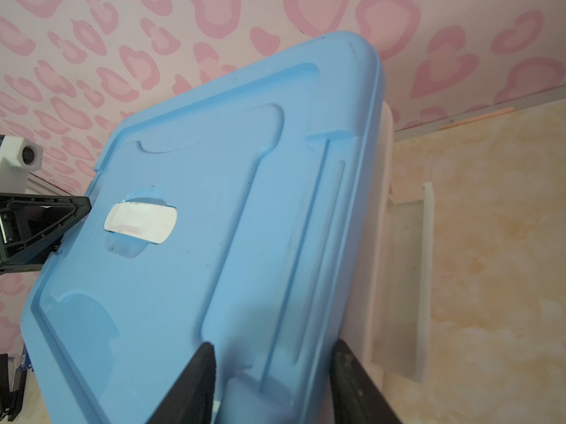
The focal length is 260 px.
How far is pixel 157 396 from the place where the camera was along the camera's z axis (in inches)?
4.64

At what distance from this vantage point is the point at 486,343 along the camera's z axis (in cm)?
22.9

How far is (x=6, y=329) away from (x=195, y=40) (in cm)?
87.8

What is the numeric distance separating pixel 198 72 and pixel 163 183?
0.821 feet

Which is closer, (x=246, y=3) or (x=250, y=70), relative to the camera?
(x=250, y=70)

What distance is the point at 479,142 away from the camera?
31.0 centimetres

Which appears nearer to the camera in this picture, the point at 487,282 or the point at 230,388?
the point at 230,388

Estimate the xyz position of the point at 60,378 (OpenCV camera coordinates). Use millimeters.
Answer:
(-143, 101, 158)

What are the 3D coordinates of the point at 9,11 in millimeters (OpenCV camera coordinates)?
(-378, -261, 332)

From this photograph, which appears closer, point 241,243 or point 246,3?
point 241,243

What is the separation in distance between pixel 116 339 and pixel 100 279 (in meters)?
0.060

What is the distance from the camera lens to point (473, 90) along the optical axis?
1.081 feet

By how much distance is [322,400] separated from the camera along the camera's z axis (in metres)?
0.082

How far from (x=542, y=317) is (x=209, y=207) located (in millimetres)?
276

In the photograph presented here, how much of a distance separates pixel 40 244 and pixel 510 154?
49.2cm

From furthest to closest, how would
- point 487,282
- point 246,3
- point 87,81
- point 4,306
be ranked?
point 4,306, point 87,81, point 246,3, point 487,282

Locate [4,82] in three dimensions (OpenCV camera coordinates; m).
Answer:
(-0.509, -0.222, 0.439)

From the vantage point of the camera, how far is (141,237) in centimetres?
17.4

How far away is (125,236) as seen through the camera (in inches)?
7.61

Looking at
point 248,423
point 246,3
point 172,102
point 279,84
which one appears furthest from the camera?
point 246,3

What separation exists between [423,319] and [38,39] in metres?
0.569

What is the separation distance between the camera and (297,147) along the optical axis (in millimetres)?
124

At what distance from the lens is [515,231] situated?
255mm
